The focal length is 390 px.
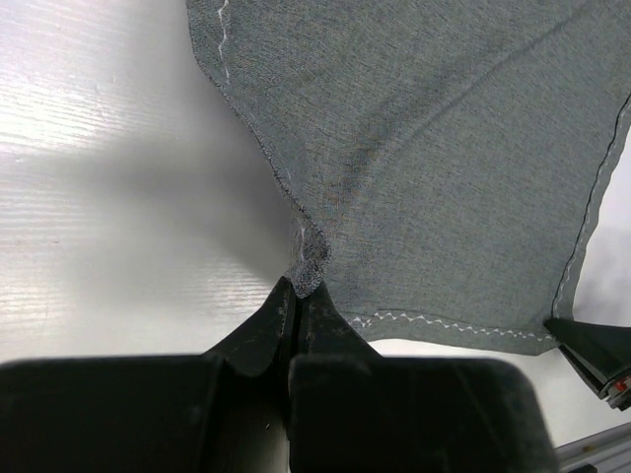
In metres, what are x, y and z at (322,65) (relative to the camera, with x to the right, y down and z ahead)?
(0.003, -0.109, 0.240)

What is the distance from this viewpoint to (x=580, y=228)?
1.385 ft

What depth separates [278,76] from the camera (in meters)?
0.229

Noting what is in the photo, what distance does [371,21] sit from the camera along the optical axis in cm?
24.8

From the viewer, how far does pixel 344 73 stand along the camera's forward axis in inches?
9.81

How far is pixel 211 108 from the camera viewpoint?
22.4 cm

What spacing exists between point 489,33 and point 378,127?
0.131 meters

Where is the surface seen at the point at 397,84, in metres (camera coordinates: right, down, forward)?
(0.057, -0.110, 0.269)

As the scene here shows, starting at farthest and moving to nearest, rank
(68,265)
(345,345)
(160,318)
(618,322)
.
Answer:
(618,322) → (160,318) → (68,265) → (345,345)

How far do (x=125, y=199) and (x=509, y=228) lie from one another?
1.065ft

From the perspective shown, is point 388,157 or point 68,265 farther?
point 388,157

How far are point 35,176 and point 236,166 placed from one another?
0.105m

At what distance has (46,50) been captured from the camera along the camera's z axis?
0.604 feet

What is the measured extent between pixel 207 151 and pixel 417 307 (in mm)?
210

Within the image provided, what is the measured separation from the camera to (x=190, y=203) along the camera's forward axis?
0.229 m

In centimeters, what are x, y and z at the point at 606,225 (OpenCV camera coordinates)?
(34.8, -1.6, 45.1)

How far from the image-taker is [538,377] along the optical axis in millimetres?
448

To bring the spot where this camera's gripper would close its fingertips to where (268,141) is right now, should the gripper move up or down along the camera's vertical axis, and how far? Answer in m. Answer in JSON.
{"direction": "up", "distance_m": 0.077}

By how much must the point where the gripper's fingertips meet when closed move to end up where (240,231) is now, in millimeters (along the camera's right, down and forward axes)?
(-45, -21, 97)

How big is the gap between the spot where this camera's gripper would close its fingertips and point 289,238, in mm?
116

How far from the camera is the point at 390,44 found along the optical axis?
0.854 ft

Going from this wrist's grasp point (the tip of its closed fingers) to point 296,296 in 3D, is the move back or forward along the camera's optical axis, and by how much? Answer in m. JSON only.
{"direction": "back", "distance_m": 0.034}

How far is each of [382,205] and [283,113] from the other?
96mm

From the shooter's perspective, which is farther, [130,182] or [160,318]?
[160,318]

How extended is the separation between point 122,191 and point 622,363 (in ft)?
1.480

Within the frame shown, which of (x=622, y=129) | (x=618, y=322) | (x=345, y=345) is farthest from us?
(x=618, y=322)

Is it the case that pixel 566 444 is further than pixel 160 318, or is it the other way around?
pixel 566 444
